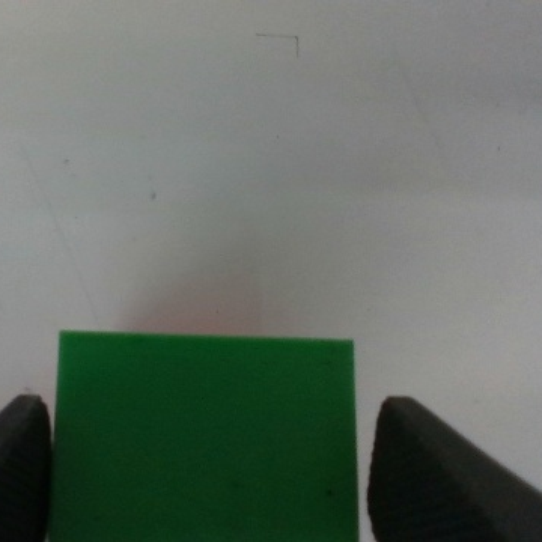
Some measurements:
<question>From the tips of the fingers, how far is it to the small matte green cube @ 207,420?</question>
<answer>0.8 cm.</answer>
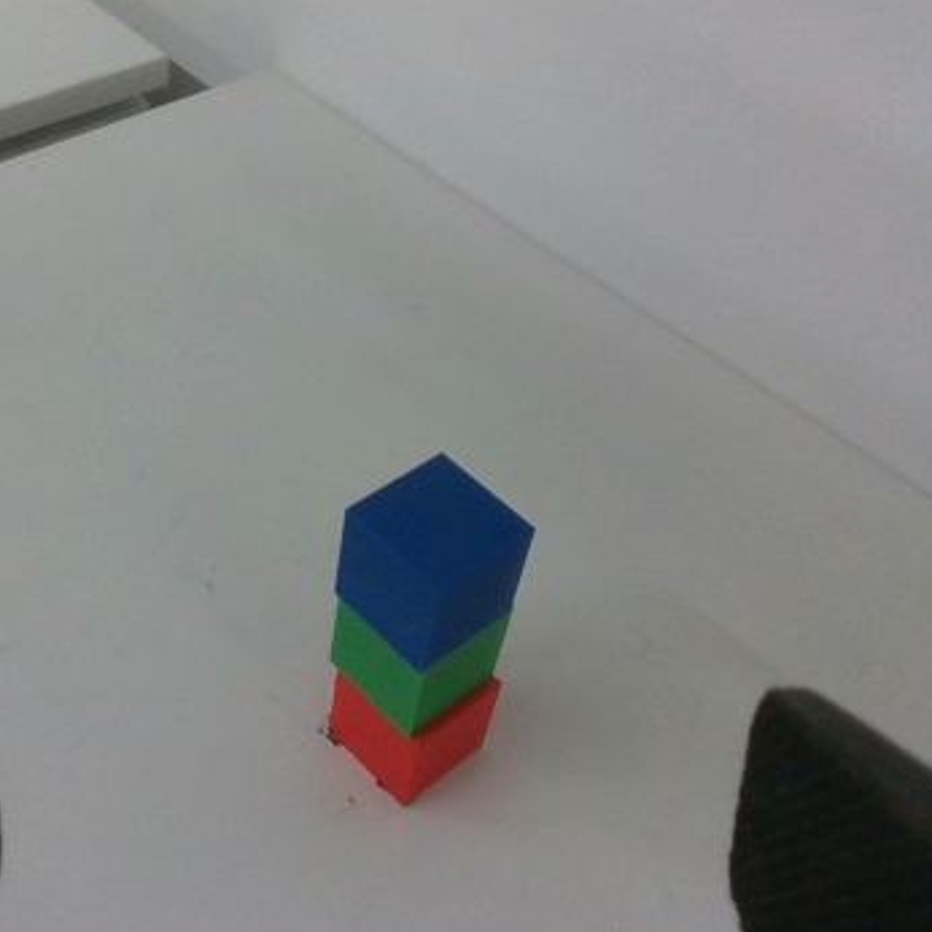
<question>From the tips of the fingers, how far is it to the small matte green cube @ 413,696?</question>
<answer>36.0 cm.</answer>
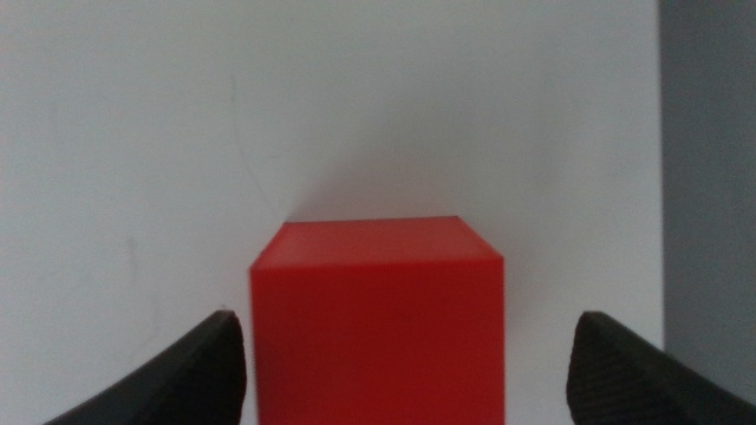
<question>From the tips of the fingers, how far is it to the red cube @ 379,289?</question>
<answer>2.4 cm.</answer>
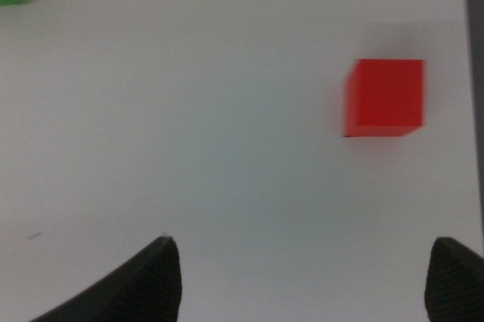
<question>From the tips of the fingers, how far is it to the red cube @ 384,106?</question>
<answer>20.0 cm.</answer>
